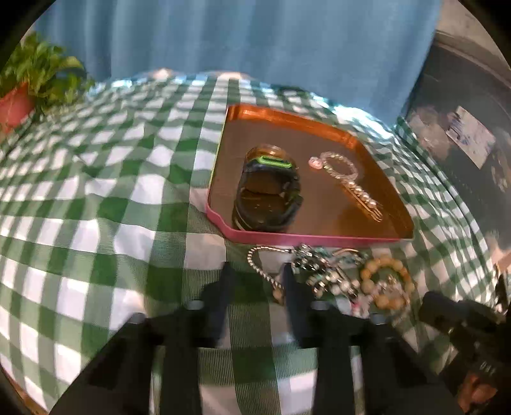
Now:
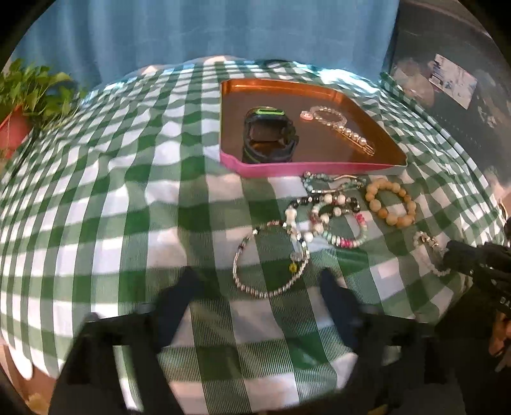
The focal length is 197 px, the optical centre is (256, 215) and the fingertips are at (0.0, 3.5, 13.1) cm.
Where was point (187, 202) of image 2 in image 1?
[159, 262]
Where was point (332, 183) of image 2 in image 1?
[329, 258]
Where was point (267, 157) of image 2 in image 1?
[260, 221]
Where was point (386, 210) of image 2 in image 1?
[380, 291]
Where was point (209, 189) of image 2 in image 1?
[186, 250]
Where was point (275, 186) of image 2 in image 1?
[263, 256]
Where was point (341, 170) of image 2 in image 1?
[342, 244]
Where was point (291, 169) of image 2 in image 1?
[285, 239]
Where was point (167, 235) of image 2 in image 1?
[133, 298]
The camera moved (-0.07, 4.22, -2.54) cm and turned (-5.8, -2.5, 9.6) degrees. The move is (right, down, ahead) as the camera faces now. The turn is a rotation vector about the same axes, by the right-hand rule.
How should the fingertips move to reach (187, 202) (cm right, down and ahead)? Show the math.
Same point in image 1: (159, 262)
Lens distortion: too large to triangulate
Depth: about 15.9 cm
Right of the camera = (x - centre x) * depth / focal length = (187 - 256) * 15.9 / 197 = -5.6 cm
Down from the camera = (y - centre y) * depth / focal length = (202 - 215) * 15.9 / 197 = -1.0 cm
From the fingertips = (right, down, depth) - fingertips = (-5.6, -1.0, 15.9) - (0.0, 3.5, 13.1) = (-5.6, -4.5, 2.8) cm
Between the fingers? no
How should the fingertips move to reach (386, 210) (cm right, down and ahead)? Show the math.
Same point in image 1: (380, 291)
Lens distortion: too large to triangulate
Depth: about 16.5 cm
Right of the camera: about 12.9 cm
Down from the camera: about -0.4 cm
From the fingertips = (right, down, depth) - fingertips = (12.9, -0.4, 16.5) - (0.0, 3.5, 13.1) = (12.9, -3.9, 3.4) cm
Between the fingers? no
